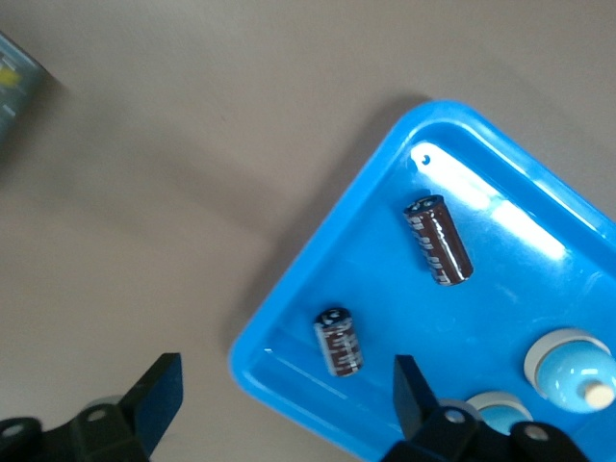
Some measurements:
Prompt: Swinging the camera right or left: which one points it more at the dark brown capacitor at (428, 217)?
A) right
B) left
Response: A

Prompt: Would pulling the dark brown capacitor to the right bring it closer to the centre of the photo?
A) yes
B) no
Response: B

